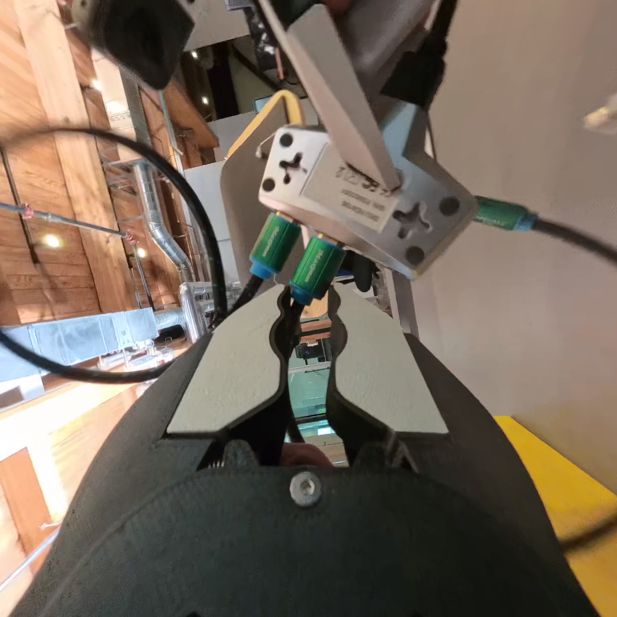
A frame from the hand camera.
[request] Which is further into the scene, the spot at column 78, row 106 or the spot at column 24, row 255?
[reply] spot at column 78, row 106
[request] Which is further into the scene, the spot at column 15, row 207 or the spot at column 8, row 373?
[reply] spot at column 15, row 207
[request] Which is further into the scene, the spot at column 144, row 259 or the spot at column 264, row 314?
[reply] spot at column 144, row 259
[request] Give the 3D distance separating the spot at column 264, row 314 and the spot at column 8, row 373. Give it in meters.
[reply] 2.10
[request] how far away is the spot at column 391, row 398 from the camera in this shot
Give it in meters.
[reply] 0.07
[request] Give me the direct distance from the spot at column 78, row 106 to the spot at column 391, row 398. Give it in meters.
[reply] 4.37
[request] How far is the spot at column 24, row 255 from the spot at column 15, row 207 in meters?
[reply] 0.77
